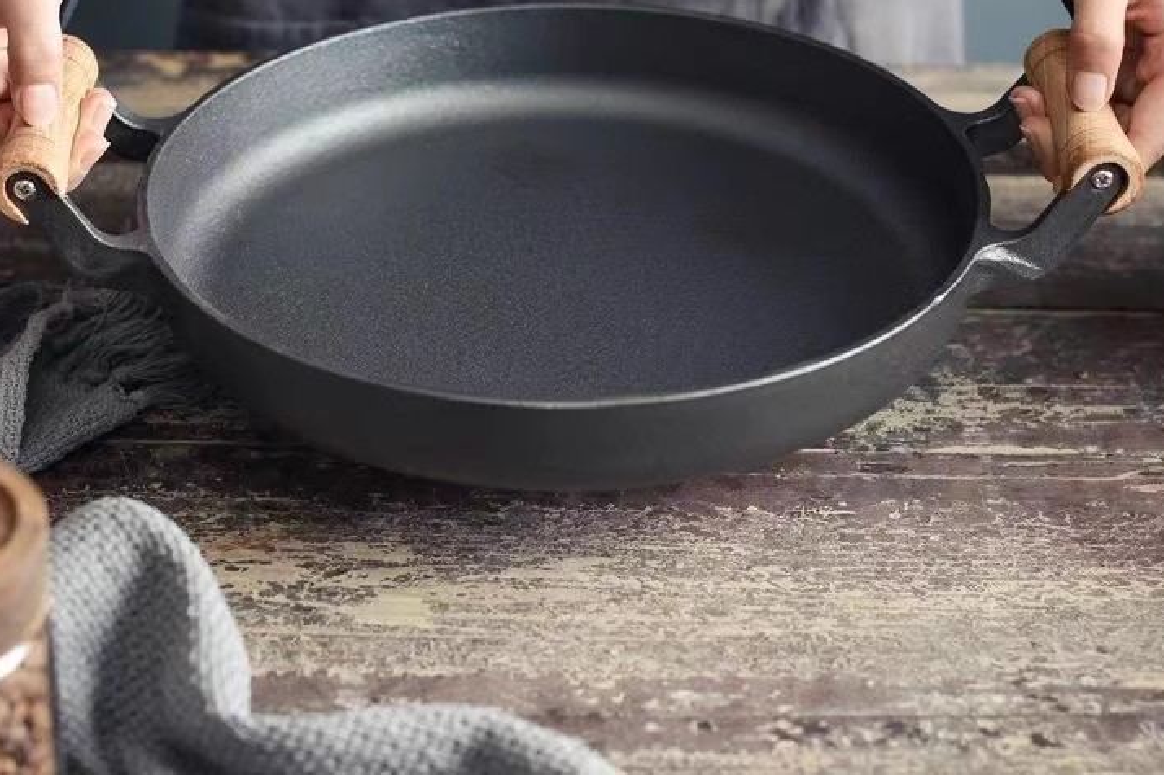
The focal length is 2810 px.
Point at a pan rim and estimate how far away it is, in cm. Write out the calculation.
Pixel: (593, 399)
Opposite edges: (144, 223), (984, 217)
Apparent span = √((984 − 144)² + (223 − 217)²) = 840 px
Actual span ≈ 27.7 cm
Depth = focal length × actual span / apparent span = 2810 × 27.7 / 840 = 92.7 cm
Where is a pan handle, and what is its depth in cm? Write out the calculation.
Pixel: (1080, 166)
Opposite edges: (1047, 271), (1067, 33)
Apparent span = √((1067 − 1047)² + (271 − 33)²) = 239 px
Actual span ≈ 8.4 cm
Depth = focal length × actual span / apparent span = 2810 × 8.4 / 239 = 98.8 cm
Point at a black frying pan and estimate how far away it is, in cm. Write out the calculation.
Pixel: (564, 235)
Opposite edges: (10, 210), (1133, 194)
Apparent span = √((1133 − 10)² + (210 − 194)²) = 1123 px
Actual span ≈ 42.8 cm
Depth = focal length × actual span / apparent span = 2810 × 42.8 / 1123 = 107.1 cm
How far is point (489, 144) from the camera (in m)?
1.156
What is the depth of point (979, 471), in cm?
100.3
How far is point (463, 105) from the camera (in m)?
1.182
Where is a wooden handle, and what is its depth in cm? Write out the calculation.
Pixel: (48, 139)
Opposite edges: (2, 212), (91, 52)
Apparent span = √((91 − 2)² + (212 − 52)²) = 183 px
Actual span ≈ 6.4 cm
Depth = focal length × actual span / apparent span = 2810 × 6.4 / 183 = 98.3 cm
